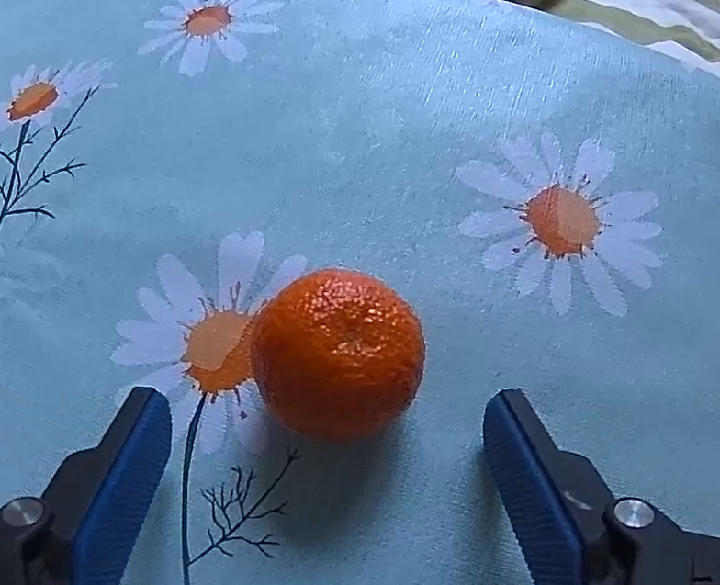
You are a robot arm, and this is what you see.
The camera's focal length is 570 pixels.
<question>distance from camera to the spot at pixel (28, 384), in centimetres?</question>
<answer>14cm from the camera.</answer>
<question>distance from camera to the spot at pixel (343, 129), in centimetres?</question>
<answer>17cm from the camera.</answer>
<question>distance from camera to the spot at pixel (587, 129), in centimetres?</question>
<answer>16cm from the camera.</answer>
